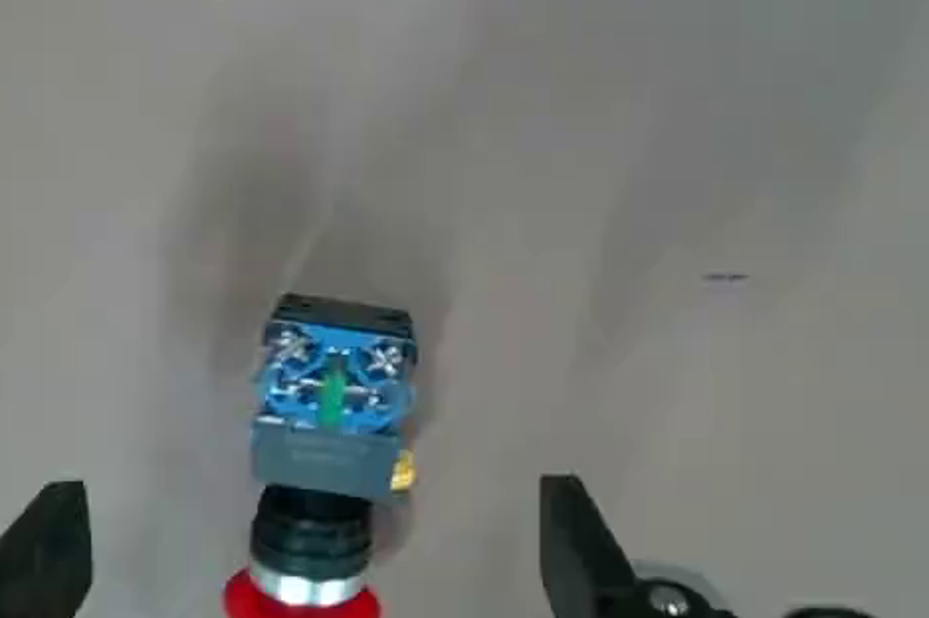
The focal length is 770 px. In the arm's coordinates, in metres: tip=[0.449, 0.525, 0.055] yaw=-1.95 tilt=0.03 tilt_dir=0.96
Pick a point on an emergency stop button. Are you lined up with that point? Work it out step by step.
Emergency stop button: pixel (317, 480)
Going straight down, the gripper lands at: (328, 448)
Error right in the image: about -0.002 m
Error up in the image: about -0.007 m
Image right, in the arm's axes = (cos(yaw), sin(yaw)) = (cos(-1.95), sin(-1.95)) = (-0.370, -0.929)
Image up, in the arm's axes = (-sin(yaw), cos(yaw)) = (0.929, -0.370)
Move = error right * image right + error up * image up = -0.002 * (-0.370, -0.929) + (-0.007) * (0.929, -0.370) = (-0.006, 0.004) m
Target = tip + move = (0.449, 0.525) + (-0.006, 0.004) = (0.443, 0.529) m
Distance to move = sqrt((-0.006)^2 + 0.004^2) = 0.007 m
Lined up (within 0.02 m)? 0.007 < 0.02, so yes
